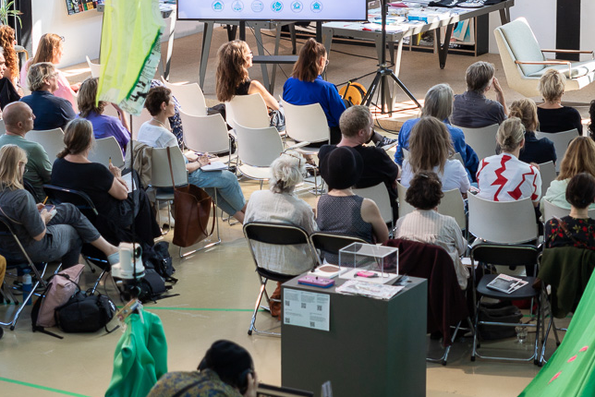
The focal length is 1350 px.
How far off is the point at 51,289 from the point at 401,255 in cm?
207

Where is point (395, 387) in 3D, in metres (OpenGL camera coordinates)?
(0.47, -0.89, -6.46)

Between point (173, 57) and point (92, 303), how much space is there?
747 cm

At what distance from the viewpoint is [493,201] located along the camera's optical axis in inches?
293

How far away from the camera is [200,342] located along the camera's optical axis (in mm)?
7500

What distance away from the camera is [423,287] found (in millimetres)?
6524

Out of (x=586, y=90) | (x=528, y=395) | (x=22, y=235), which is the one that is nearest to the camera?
(x=528, y=395)

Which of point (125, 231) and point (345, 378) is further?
point (125, 231)

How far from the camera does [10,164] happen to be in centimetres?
749

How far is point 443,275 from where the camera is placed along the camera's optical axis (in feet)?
23.1

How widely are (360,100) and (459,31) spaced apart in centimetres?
338

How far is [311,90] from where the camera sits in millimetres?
9905

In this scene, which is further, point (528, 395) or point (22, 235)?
point (22, 235)

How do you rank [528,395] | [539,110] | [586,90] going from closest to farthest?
[528,395] → [539,110] → [586,90]

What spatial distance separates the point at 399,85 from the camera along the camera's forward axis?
11851 millimetres

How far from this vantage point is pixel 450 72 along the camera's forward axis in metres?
14.1

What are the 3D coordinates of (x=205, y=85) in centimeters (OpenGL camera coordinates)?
(-93, 114, -1363)

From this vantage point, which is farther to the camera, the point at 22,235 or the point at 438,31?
the point at 438,31

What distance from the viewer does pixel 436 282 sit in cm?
708

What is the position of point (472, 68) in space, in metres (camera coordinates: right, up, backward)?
(1.20, 0.89, -9.34)

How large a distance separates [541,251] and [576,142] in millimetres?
676

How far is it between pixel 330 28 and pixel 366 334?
269 inches

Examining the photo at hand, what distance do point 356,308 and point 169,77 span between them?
7773 mm
